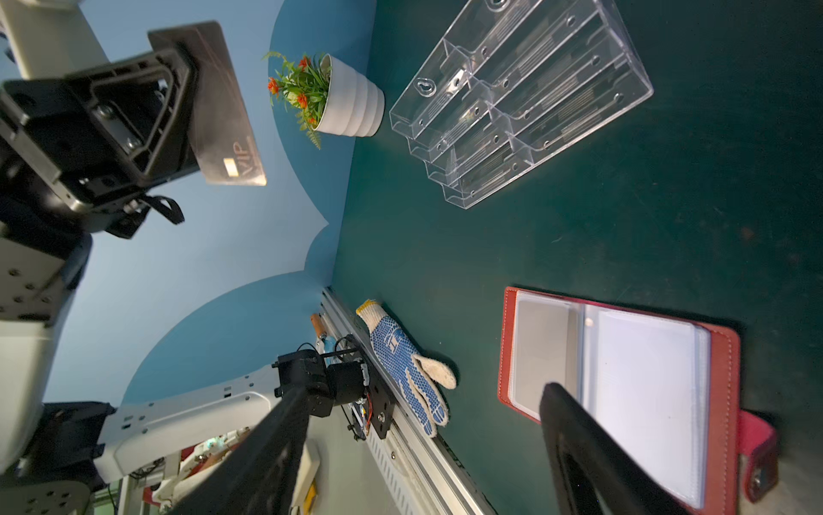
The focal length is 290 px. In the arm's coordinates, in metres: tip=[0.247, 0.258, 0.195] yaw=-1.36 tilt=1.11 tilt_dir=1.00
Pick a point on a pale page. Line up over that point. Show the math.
Pale page: pixel (641, 383)
Spot straight below the gripper: (637, 365)
Gap right in the image: about 0.001 m
Gap up in the image: about -0.010 m
Image right, in the arm's axes = (cos(yaw), sin(yaw)) = (cos(-1.36), sin(-1.36)) = (0.209, -0.978)
Image up, in the arm's axes = (-sin(yaw), cos(yaw)) = (0.978, 0.209)
Move = gap right * image right + gap up * image up = 0.001 * (0.209, -0.978) + (-0.010) * (0.978, 0.209) = (-0.010, -0.003) m
Goal = tip + move = (0.247, 0.258) + (-0.010, -0.003) = (0.237, 0.255) m
Distance to move = sqrt((-0.010)^2 + (-0.003)^2) = 0.010 m
Lined up already (within 0.02 m)? 0.010 < 0.02, so yes
